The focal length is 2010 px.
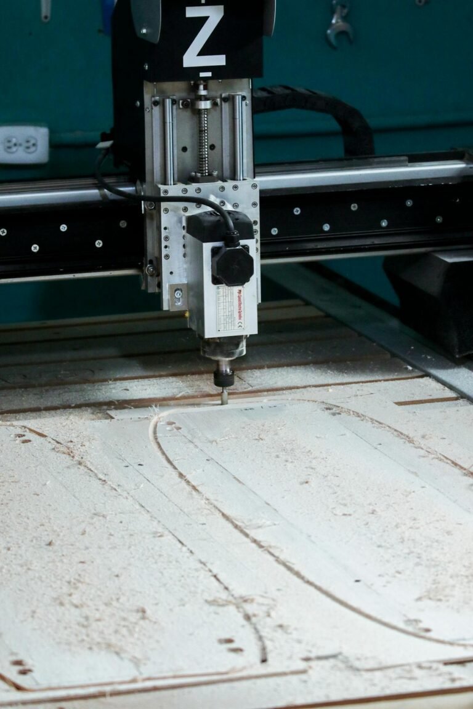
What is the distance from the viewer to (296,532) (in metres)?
3.17

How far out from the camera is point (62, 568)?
2957 millimetres

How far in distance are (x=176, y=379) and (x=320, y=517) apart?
4.19ft

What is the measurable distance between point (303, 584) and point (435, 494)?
0.58 meters

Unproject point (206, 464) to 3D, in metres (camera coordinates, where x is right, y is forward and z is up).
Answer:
(-0.06, 3.64, -0.20)

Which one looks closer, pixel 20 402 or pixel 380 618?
pixel 380 618

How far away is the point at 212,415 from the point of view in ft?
13.4

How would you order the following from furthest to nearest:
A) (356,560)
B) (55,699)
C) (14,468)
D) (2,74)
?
(2,74) > (14,468) > (356,560) > (55,699)

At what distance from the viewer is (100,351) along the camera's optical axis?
15.8ft

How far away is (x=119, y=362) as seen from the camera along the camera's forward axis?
4.68 m

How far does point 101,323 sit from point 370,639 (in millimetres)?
2691

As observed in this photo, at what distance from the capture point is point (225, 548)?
307 cm

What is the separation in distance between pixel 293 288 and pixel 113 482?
7.16 feet

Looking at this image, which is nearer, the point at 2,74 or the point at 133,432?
the point at 133,432

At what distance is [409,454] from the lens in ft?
12.1

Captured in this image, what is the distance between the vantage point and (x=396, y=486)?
11.3 feet

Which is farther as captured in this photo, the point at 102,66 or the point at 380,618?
the point at 102,66

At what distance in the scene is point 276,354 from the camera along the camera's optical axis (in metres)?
4.75

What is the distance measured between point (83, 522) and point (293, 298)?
3.08 meters

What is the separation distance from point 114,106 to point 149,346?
0.70 meters

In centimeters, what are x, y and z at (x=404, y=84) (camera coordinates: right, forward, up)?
(52, 625, 84)

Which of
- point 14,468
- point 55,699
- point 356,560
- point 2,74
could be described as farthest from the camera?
point 2,74

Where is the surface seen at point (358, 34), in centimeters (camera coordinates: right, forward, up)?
(37, 612, 98)
